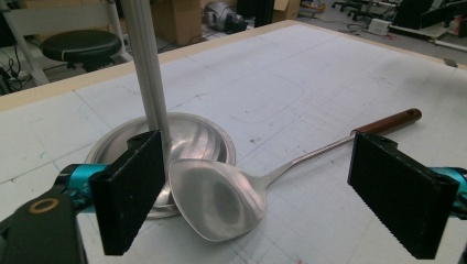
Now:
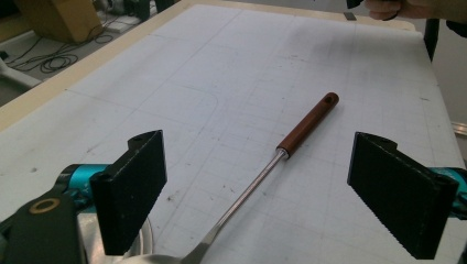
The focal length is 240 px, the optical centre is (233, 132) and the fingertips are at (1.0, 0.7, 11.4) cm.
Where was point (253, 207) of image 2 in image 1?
[320, 167]
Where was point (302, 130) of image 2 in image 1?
[377, 126]
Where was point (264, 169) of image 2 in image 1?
[334, 143]
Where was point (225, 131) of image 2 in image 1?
[306, 112]
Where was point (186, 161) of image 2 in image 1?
[270, 122]
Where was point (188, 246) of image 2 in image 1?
[261, 173]
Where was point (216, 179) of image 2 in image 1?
[292, 140]
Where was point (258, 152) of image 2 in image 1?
[332, 133]
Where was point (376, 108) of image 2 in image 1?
[462, 135]
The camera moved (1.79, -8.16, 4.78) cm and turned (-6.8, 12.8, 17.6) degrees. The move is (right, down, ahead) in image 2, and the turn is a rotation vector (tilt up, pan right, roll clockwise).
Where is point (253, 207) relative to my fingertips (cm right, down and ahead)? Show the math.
In image 1: (320, 167)
Lens distortion: small
With the camera's turn undone = (320, 167) rotated by (6.8, -12.8, -17.6) degrees = (265, 119)
Shift in y = 119 - 207 = -88 px
Pixels from centre = 119 - 132 = -13 px
Depth = (focal length * move down - pixels from centre * move ahead) / shift = (240 * (-8.16) - (-13) * 4.78) / (-88) = (-1958.4 - (-62.14)) / (-88) = -1896.26 / (-88) = 21.5 cm
Right of the camera = (x - centre x) * depth / focal length = (253 - 233) * 21.5 / 240 = 1.8 cm
Down from the camera = (y - centre y) * depth / focal length = (207 - 132) * 21.5 / 240 = 6.7 cm
Offset = (right, down, depth) - fingertips = (1.8, 6.7, 21.5) - (1.0, 0.7, 11.4) = (0.8, 6.0, 10.1) cm
If I closed now, would that point be between the fingertips? no
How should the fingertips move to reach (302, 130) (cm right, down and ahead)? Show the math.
In image 1: (377, 126)
Lens distortion: small
With the camera's turn undone = (377, 126) rotated by (6.8, -12.8, -17.6) degrees = (303, 67)
Shift in y = 67 - 130 = -63 px
Pixels from centre = 67 - 132 = -65 px
Depth = (focal length * move down - pixels from centre * move ahead) / shift = (240 * (-8.16) - (-65) * 4.78) / (-63) = (-1958.4 - (-310.7)) / (-63) = -1647.7 / (-63) = 26.2 cm
Right of the camera = (x - centre x) * depth / focal length = (302 - 233) * 26.2 / 240 = 7.5 cm
Down from the camera = (y - centre y) * depth / focal length = (130 - 132) * 26.2 / 240 = -0.2 cm
Offset = (right, down, depth) - fingertips = (7.5, -0.2, 26.2) - (1.0, 0.7, 11.4) = (6.5, -0.9, 14.8) cm
If I closed now, would that point be between the fingertips? no
